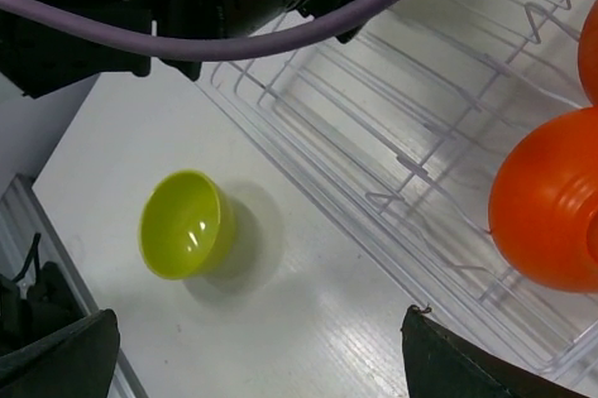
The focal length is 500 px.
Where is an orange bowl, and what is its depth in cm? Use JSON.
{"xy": [578, 212], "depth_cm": 25.4}
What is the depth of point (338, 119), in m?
0.480
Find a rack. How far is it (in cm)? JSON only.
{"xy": [393, 125], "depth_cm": 44.6}
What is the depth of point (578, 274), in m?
0.271
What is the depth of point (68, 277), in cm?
66.6
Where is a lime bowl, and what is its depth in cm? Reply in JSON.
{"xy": [187, 225], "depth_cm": 54.2}
